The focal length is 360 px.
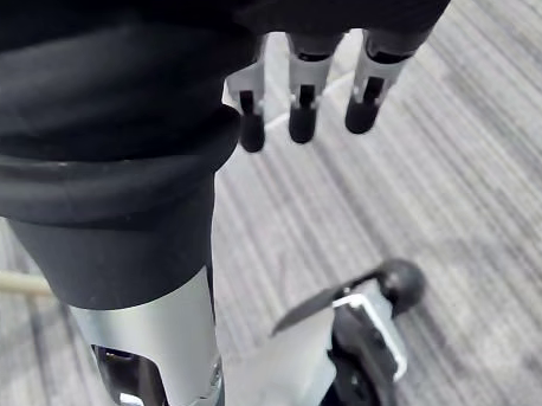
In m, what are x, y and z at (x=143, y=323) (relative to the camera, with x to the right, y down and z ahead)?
(-0.026, 0.025, 0.076)

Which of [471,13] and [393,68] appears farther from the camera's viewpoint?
[471,13]

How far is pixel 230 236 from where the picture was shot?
1.694 feet

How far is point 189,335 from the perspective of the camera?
0.085 meters

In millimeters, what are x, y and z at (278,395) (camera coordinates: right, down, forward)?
(5, 109, 206)

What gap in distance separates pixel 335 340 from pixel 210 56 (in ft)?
0.793

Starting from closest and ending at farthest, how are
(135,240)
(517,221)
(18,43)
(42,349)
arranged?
(18,43)
(135,240)
(517,221)
(42,349)

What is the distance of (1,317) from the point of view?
627mm

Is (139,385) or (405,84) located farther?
(405,84)

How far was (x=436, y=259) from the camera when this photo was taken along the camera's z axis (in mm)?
418

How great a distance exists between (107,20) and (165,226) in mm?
34

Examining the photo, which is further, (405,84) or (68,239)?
(405,84)

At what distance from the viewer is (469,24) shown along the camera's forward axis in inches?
18.35

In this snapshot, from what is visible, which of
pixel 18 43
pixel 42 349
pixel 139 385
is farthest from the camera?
pixel 42 349

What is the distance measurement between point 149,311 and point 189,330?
0.52 inches

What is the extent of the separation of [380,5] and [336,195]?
409mm

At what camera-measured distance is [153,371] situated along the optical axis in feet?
0.297

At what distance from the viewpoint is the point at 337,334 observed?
258 millimetres

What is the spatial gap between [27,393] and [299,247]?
0.471 m

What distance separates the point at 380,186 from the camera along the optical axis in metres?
0.461

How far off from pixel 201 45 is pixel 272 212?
1.500 feet

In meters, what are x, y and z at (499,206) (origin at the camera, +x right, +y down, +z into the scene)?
(0.272, 0.004, 0.409)

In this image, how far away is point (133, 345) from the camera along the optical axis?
0.259 feet
